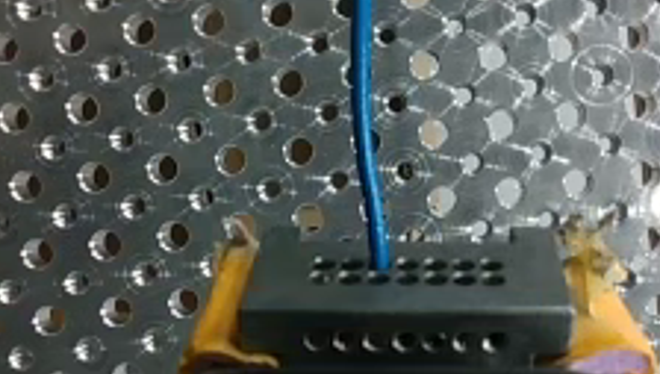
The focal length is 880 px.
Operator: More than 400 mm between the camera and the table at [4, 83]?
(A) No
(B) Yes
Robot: A
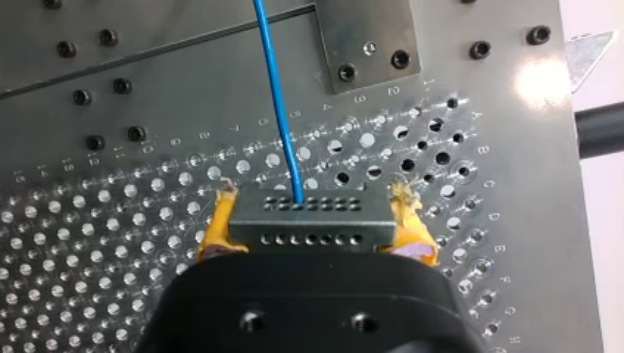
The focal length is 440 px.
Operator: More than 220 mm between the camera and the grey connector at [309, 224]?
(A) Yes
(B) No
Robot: B
